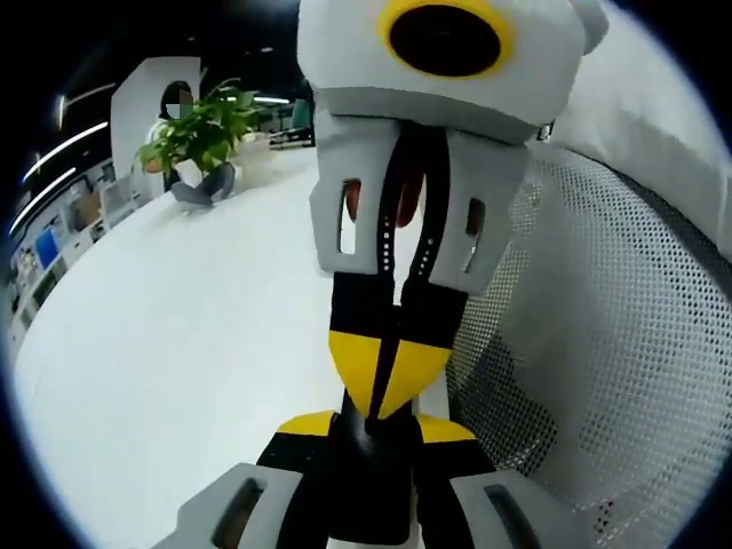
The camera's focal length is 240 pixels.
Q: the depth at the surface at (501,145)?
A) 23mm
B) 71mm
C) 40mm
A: B) 71mm
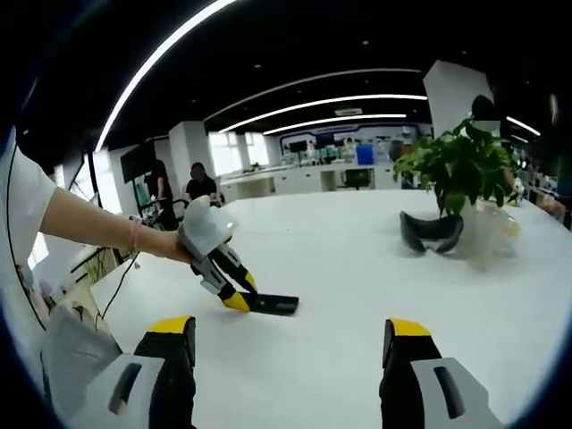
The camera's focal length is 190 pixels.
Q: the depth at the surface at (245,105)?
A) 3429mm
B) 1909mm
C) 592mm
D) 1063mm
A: A) 3429mm
